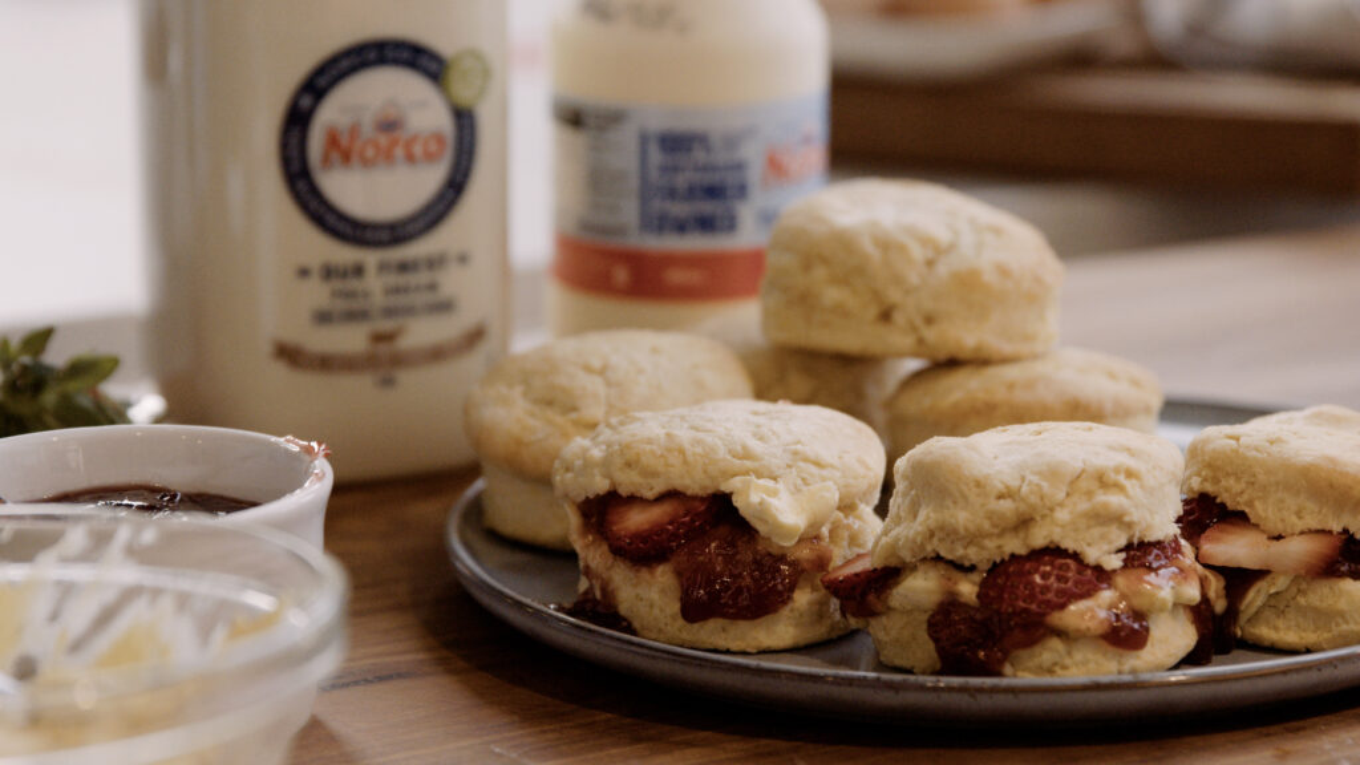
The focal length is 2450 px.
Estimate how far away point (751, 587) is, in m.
0.493
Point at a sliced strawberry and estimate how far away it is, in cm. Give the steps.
Pixel: (1269, 549)
Edges: (1199, 543), (1338, 554)
Apparent size = sqrt((1338 - 1199)^2 + (554 - 543)^2) = 139 px
True size ≈ 2.8 cm
Depth = focal length * true size / apparent size = 2450 * 2.8 / 139 = 49.4 cm
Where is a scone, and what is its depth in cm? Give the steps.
Pixel: (1035, 558)
Edges: (824, 581), (1193, 553)
Apparent size = sqrt((1193 - 824)^2 + (581 - 553)^2) = 370 px
True size ≈ 7.2 cm
Depth = focal length * true size / apparent size = 2450 * 7.2 / 370 = 47.7 cm
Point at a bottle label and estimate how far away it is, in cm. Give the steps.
Pixel: (383, 203)
Edges: (380, 383), (399, 40)
Apparent size = sqrt((399 - 380)^2 + (383 - 40)^2) = 344 px
True size ≈ 8.7 cm
Depth = focal length * true size / apparent size = 2450 * 8.7 / 344 = 62.0 cm
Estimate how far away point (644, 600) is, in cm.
50.1
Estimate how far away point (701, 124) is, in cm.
67.3
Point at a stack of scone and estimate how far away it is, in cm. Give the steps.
Pixel: (935, 314)
Edges: (772, 243), (1158, 412)
Apparent size = sqrt((1158 - 772)^2 + (412 - 243)^2) = 421 px
True size ≈ 10.1 cm
Depth = focal length * true size / apparent size = 2450 * 10.1 / 421 = 58.8 cm
